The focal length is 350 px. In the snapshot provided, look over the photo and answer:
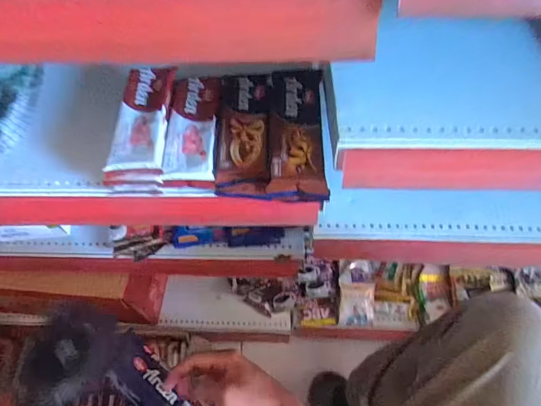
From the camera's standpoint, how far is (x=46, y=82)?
1.697ft

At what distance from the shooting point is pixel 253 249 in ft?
2.01

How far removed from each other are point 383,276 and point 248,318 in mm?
338

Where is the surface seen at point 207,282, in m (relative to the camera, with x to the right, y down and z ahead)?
(-0.159, 0.199, 0.875)

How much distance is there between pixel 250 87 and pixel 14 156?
320 mm

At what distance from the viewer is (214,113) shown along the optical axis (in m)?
0.44

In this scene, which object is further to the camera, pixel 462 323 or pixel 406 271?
pixel 406 271

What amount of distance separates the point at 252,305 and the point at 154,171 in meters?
0.56

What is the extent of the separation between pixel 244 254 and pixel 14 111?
0.40 m

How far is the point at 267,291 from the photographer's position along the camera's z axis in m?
0.86

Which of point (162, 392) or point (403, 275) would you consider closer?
point (162, 392)

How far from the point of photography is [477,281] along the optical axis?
2.778ft

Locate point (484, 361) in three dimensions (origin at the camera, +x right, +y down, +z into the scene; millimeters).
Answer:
(209, 155, 357)

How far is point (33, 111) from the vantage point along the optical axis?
1.578 ft

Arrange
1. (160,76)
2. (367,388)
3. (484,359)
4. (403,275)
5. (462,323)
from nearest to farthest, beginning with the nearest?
(484,359) < (462,323) < (160,76) < (367,388) < (403,275)

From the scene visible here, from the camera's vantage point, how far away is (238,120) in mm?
434

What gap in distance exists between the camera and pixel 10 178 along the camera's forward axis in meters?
0.43

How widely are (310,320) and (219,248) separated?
35.7 cm

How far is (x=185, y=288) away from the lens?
0.87 m

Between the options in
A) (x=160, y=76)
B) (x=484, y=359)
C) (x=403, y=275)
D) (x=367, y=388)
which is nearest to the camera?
(x=484, y=359)

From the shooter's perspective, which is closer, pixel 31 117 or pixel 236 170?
pixel 236 170

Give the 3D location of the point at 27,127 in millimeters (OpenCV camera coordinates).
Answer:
(-331, -102, 464)

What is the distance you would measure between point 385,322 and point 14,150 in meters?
0.79
